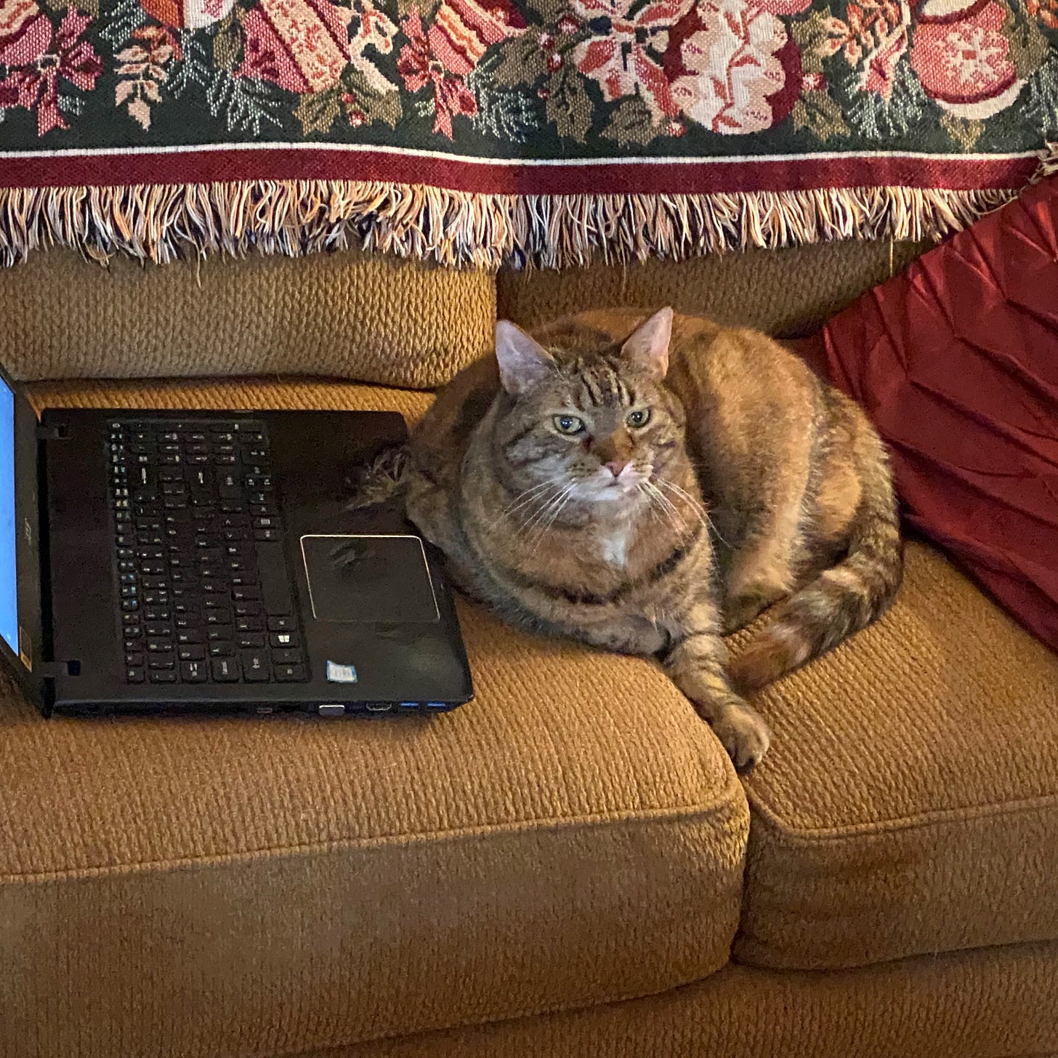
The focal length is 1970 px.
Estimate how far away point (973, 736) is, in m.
1.262
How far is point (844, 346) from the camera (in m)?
1.540
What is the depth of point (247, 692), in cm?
119.2
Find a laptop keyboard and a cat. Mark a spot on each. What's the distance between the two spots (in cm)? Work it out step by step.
Laptop keyboard: at (201, 554), depth ≈ 128.2 cm
Cat: at (659, 498), depth ≈ 134.3 cm
Offset in the image plane ≈ 30.4 cm
Depth offset = 134.3 − 128.2 = 6.1 cm
Total distance = √(offset in the image plane² + depth offset²) = √(30.4² + 6.1²) = 31.0 cm
